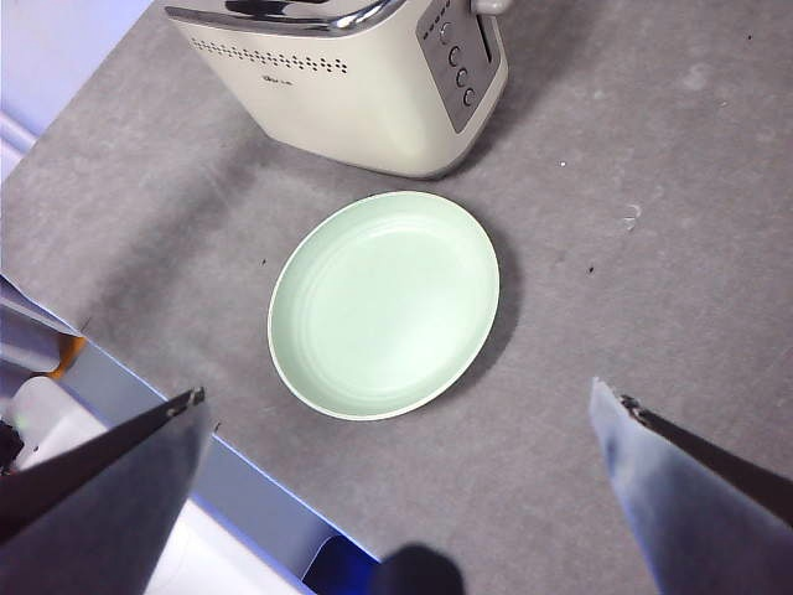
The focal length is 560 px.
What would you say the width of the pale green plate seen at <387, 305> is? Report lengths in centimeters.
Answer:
19.7 cm
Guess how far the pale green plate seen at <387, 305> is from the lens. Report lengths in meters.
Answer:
0.461 m
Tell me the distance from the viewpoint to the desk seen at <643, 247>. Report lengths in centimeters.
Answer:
40.8 cm
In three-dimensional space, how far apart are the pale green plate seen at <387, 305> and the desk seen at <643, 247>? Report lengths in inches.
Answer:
7.9 in
